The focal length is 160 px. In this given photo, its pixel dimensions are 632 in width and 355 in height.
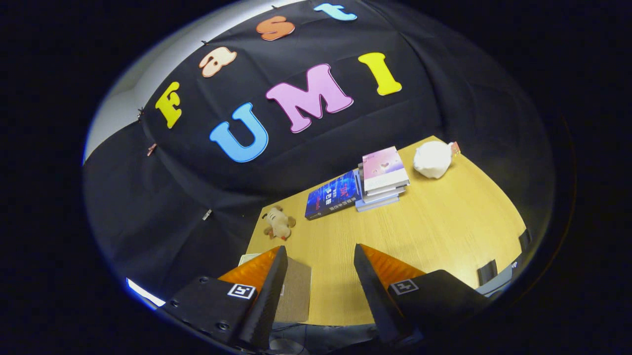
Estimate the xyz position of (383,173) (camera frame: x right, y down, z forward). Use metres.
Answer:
(0.232, -0.044, 0.566)

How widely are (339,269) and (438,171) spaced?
1.654 feet

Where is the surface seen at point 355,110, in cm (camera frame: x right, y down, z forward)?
(17.2, -42.4, 72.4)

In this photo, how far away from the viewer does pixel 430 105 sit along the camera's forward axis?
2.196ft

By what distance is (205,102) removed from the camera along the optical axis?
65.9cm

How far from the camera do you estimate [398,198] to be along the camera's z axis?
0.528m

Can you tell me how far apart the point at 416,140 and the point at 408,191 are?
1.591 ft

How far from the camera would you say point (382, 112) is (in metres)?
0.723

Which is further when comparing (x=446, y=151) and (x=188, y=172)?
(x=188, y=172)

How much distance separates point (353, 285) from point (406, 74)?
3.602 feet

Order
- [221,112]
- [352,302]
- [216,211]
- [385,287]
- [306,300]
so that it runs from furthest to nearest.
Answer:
[216,211], [221,112], [306,300], [352,302], [385,287]

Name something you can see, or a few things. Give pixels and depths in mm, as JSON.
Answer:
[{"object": "tabletop", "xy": [434, 222], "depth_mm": 384}, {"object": "pink-covered book", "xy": [384, 167], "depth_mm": 591}, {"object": "blue book", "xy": [332, 195], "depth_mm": 680}]

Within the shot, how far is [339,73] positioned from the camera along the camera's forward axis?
0.607m

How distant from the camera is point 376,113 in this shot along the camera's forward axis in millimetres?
725

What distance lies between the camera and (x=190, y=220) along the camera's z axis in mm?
835

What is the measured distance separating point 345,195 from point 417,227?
0.991ft

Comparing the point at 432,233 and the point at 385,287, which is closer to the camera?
the point at 385,287

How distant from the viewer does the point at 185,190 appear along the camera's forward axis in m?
0.898
